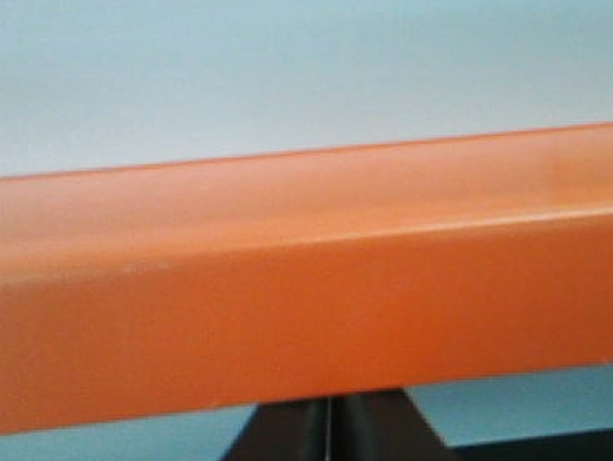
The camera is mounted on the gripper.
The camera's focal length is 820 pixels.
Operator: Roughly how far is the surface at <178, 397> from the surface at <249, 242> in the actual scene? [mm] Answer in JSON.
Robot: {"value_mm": 20}
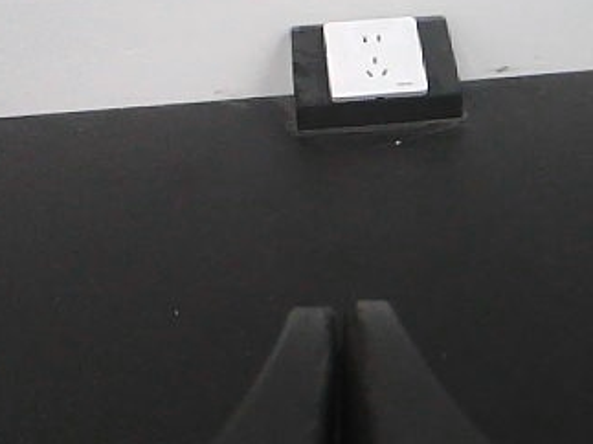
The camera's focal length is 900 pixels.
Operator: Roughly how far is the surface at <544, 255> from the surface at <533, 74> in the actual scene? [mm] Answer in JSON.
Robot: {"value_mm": 328}
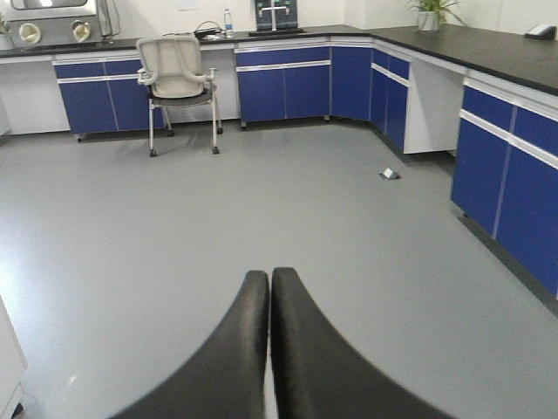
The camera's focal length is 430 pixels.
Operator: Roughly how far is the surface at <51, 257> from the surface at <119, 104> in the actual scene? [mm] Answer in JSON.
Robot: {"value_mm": 1822}
